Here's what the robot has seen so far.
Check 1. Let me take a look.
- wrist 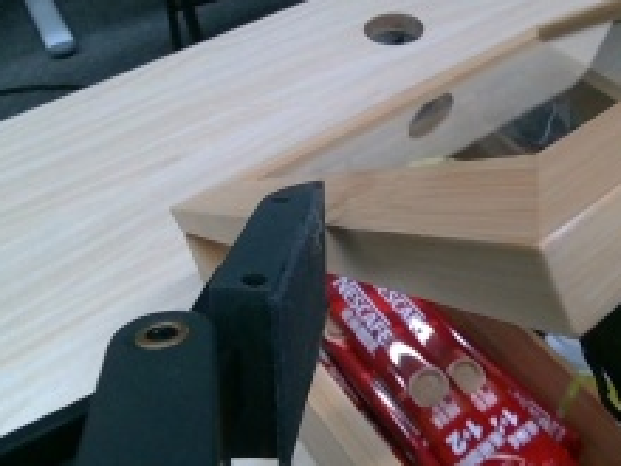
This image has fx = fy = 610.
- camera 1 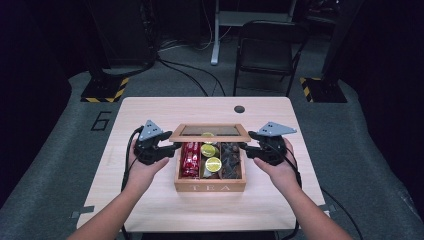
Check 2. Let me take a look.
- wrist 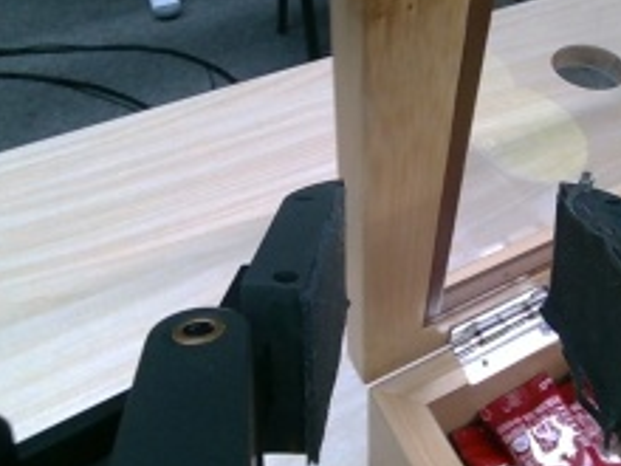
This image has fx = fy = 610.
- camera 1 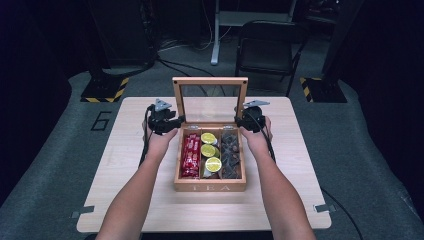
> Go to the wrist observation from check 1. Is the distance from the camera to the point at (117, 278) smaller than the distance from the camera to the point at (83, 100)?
yes
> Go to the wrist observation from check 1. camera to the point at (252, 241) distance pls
90 mm
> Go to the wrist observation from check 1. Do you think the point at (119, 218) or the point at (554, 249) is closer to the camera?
the point at (554, 249)
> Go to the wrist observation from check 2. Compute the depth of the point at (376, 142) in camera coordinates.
96 mm
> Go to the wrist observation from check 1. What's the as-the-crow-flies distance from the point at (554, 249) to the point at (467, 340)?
191 mm
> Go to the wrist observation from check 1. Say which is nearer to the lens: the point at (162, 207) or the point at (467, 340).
the point at (467, 340)
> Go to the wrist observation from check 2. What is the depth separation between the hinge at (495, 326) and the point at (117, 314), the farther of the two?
106 mm
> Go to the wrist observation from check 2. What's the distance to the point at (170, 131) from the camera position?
361 mm
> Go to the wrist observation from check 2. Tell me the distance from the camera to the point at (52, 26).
1578 mm
